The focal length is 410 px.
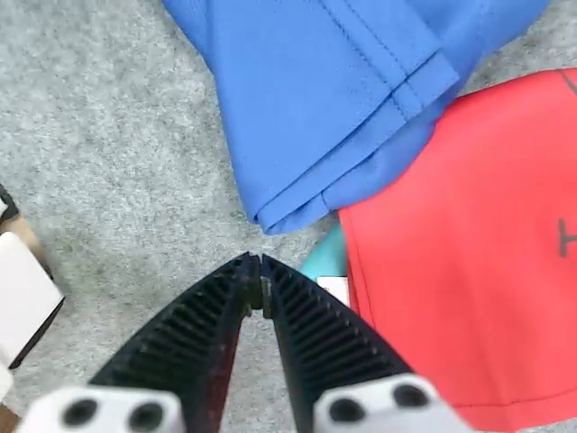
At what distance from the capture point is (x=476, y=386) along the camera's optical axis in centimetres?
19.2

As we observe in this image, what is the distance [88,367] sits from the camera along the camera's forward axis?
253 millimetres

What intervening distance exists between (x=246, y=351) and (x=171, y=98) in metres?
0.15

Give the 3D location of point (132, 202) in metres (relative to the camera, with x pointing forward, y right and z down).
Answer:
(0.203, -0.075, -0.004)

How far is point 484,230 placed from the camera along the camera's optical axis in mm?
163

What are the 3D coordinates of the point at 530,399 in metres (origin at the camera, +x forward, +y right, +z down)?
(0.192, 0.116, 0.088)

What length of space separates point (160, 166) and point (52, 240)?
0.07 m

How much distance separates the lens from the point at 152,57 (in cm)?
17.3

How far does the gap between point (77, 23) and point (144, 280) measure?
0.13m

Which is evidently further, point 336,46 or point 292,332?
point 336,46

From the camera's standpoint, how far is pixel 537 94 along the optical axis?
0.503ft

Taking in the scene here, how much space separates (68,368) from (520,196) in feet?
0.86

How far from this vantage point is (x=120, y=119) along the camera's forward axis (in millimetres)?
185

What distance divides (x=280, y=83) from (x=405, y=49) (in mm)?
40

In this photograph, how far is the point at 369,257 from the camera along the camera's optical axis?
16.3 cm

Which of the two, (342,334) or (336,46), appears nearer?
(342,334)

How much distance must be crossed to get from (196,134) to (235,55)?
58 millimetres

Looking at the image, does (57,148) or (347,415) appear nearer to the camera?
(347,415)

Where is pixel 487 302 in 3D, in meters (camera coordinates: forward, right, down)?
(0.174, 0.086, 0.039)

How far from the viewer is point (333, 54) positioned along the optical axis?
0.421ft

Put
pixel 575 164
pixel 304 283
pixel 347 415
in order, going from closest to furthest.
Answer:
pixel 347 415 → pixel 304 283 → pixel 575 164

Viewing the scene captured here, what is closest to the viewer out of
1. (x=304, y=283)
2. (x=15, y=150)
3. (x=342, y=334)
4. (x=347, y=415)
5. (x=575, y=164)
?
(x=347, y=415)

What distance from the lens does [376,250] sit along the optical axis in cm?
16.2
